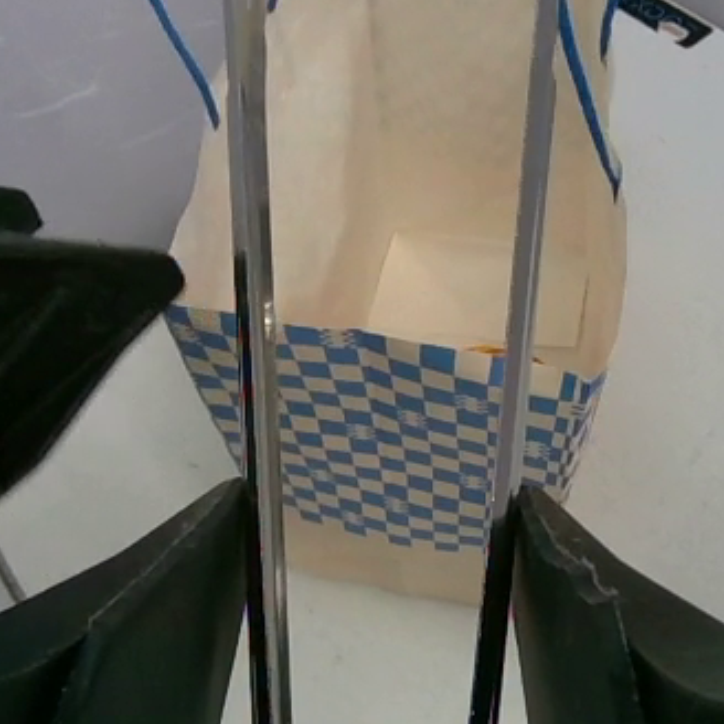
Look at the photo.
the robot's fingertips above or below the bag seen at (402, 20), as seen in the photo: below
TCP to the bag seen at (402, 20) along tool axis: 352 millimetres
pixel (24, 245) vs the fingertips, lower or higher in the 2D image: higher
